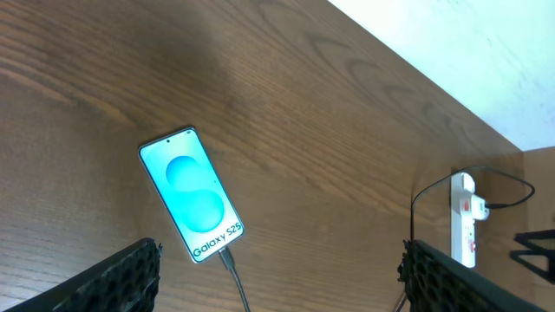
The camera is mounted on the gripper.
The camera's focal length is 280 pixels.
The forward distance from the fingertips along the gripper's pointing direction to the phone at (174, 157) is 21.7 cm.
From the hand's current position, the phone is to the left.
